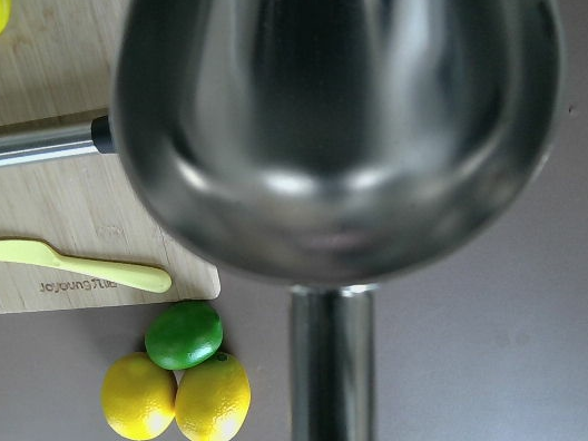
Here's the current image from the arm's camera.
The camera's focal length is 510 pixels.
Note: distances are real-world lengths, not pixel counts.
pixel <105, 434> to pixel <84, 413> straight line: 3.3 centimetres
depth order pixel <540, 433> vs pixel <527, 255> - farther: Pixel <540, 433>
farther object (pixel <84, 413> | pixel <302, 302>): Pixel <84, 413>
